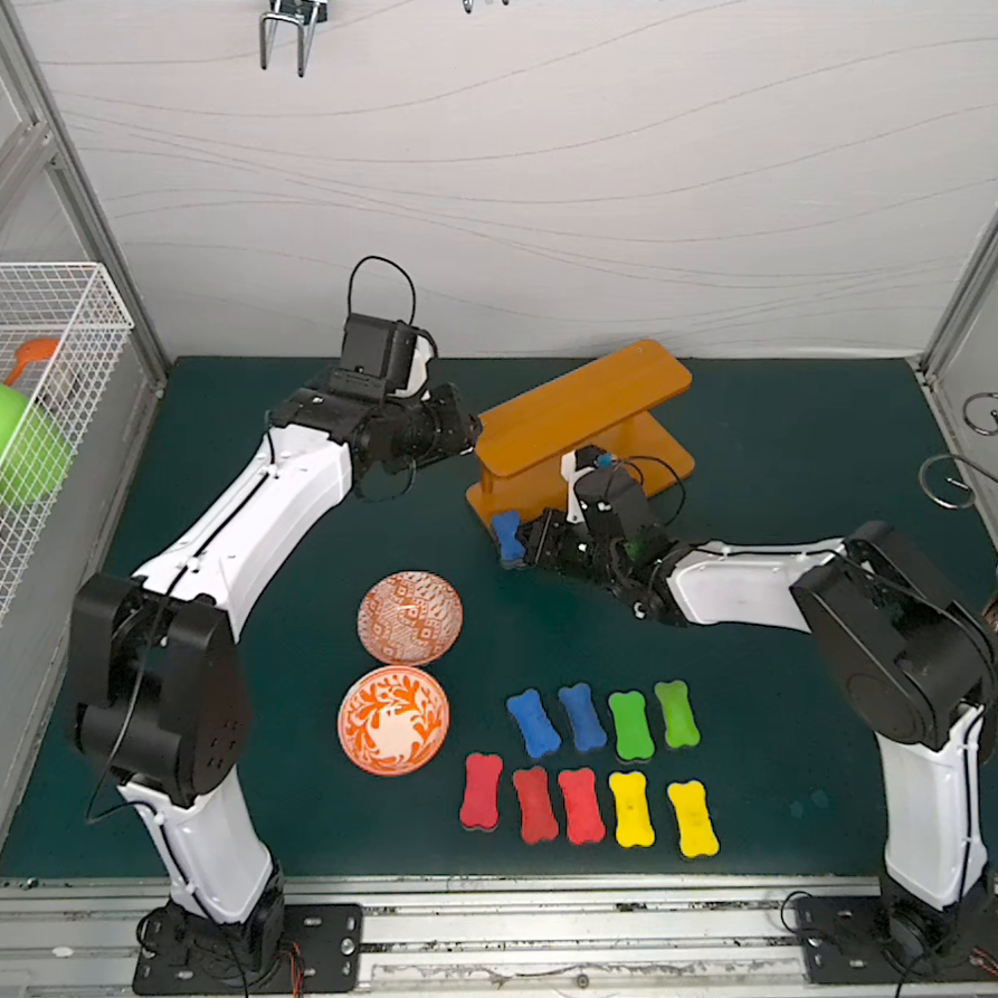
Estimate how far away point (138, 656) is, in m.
0.532
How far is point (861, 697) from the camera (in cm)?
55.6
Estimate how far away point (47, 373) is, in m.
0.680
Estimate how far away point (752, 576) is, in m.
0.640
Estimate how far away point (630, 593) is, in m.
0.762
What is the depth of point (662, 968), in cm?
74.7
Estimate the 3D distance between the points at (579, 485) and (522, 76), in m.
0.480
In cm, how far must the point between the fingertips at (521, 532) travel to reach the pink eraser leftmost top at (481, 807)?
30.8
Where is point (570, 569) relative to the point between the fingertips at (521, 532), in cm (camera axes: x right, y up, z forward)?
5.2, -2.7, -10.7
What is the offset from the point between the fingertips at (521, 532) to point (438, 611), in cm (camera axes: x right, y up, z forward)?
-9.7, -9.0, -2.8
